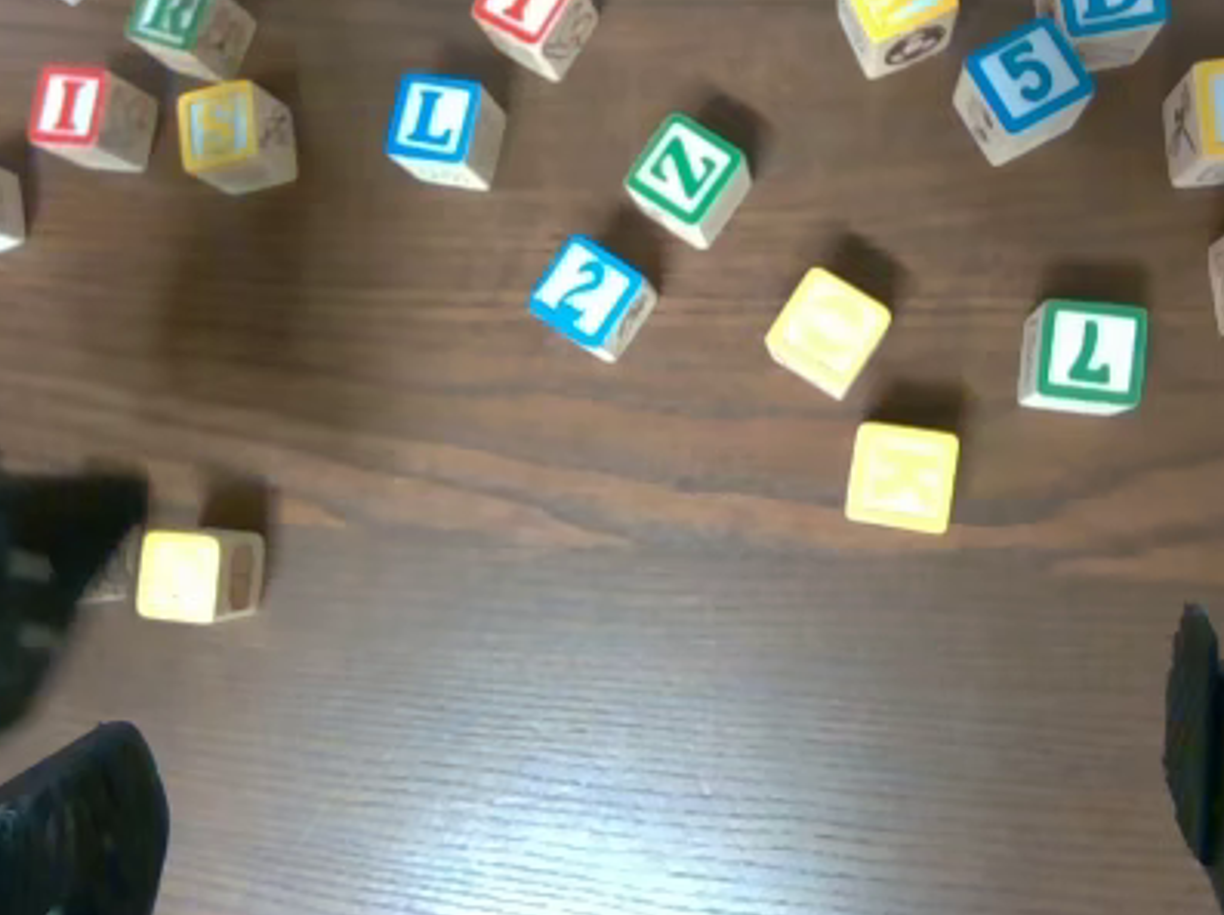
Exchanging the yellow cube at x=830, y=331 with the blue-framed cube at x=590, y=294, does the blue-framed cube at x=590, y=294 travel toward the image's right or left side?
right
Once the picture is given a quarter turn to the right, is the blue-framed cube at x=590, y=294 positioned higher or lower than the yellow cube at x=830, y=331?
higher
